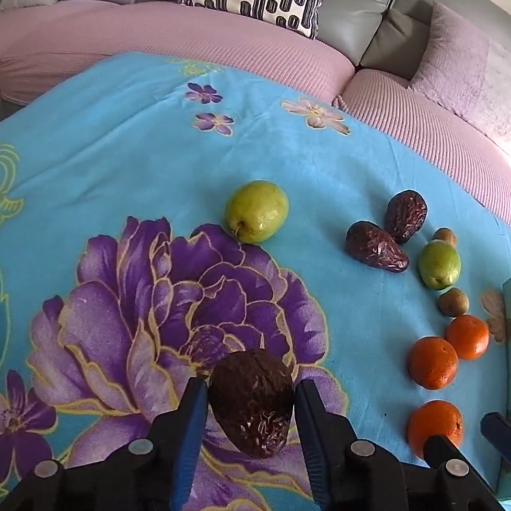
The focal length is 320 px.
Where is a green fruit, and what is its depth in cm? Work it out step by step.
Position in the image: (257, 208)
Edges: (236, 191), (276, 231)
Apparent size = √((276 − 236)² + (231 − 191)²) = 57 px
True size ≈ 3.7 cm
Depth = focal length × true size ÷ apparent size = 320 × 3.7 ÷ 57 = 20.8 cm
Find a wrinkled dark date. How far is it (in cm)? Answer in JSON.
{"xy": [371, 244], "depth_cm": 21.3}
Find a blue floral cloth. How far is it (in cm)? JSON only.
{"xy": [43, 303], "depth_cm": 15.3}
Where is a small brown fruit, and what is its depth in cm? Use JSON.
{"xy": [452, 303], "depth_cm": 22.0}
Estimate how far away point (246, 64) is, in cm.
41.0
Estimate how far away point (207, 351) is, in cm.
16.7
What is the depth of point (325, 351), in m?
0.18
